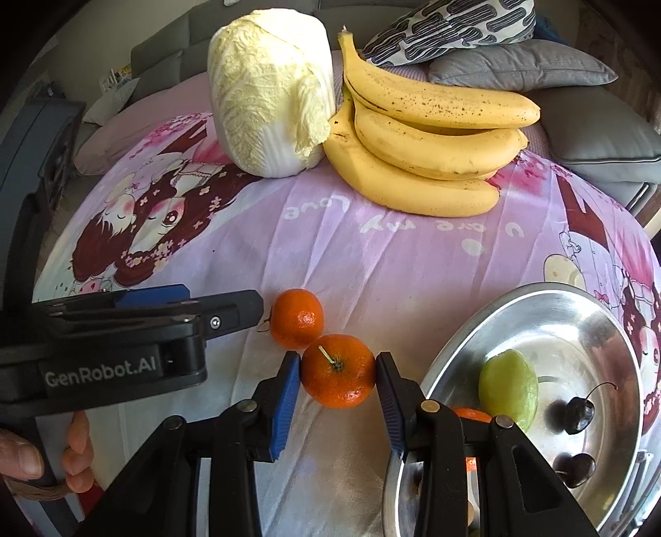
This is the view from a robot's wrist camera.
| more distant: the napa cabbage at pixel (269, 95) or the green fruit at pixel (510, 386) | napa cabbage |
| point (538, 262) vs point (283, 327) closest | point (283, 327) |
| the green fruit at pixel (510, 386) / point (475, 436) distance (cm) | 6 |
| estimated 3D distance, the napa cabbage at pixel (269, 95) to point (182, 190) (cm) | 18 |
